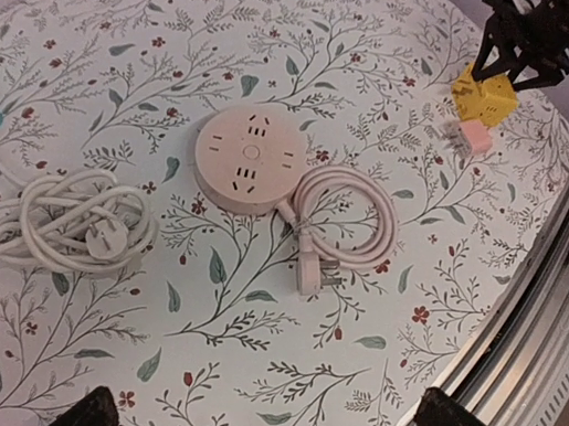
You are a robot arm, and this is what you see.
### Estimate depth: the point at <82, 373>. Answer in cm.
around 25.9 centimetres

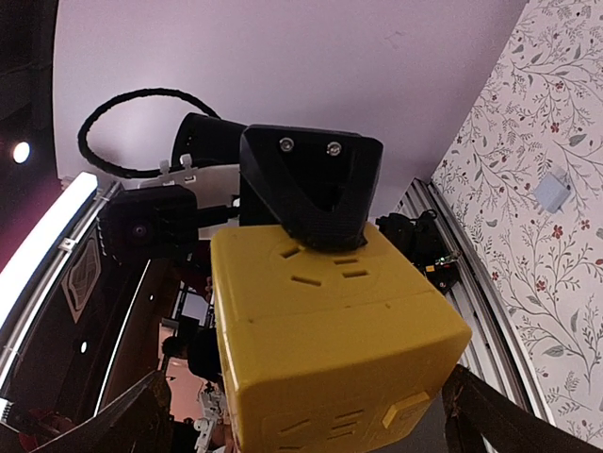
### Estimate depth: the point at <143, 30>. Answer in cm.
around 51.9 centimetres

